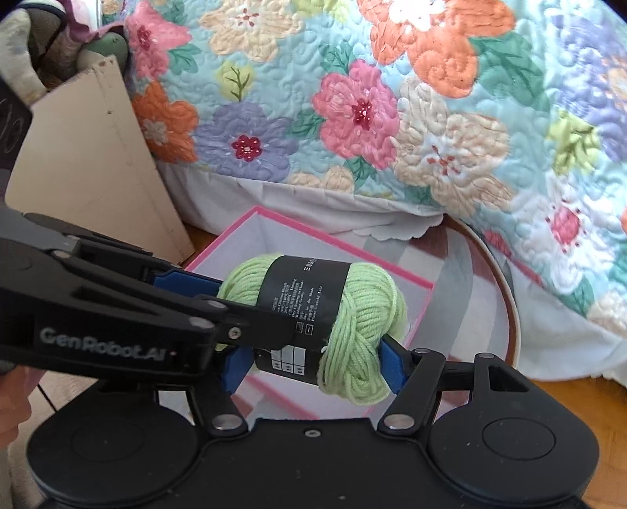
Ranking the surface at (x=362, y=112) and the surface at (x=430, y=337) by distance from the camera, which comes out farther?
surface at (x=430, y=337)
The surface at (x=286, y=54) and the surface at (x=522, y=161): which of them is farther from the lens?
surface at (x=286, y=54)
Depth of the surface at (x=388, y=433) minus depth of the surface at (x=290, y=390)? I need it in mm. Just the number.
-317
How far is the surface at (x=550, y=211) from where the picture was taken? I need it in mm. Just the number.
226
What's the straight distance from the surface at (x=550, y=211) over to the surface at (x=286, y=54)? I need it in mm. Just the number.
391
